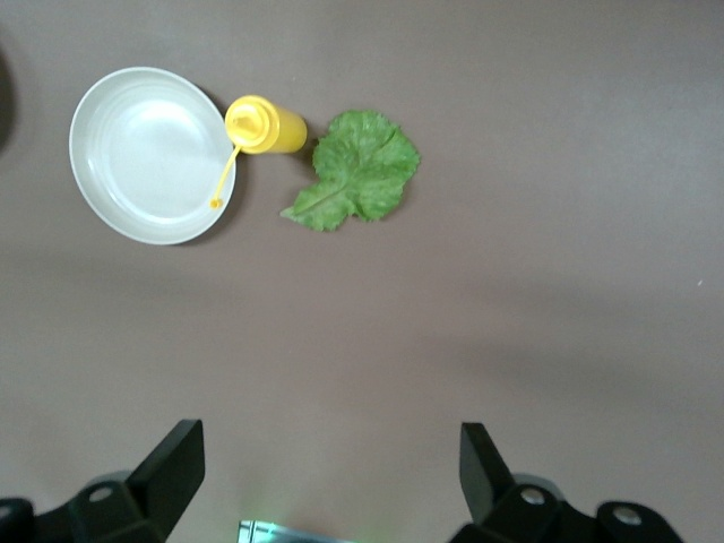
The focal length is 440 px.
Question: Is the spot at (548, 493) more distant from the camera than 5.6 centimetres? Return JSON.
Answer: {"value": true}

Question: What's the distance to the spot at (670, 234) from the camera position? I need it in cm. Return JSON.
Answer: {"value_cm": 50.1}

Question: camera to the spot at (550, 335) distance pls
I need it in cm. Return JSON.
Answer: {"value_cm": 54.3}

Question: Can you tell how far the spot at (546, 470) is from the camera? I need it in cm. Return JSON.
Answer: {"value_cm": 59.2}

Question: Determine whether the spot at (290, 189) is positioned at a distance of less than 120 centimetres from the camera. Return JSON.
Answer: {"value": true}

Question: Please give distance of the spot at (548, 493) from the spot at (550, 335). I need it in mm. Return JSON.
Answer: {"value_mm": 478}

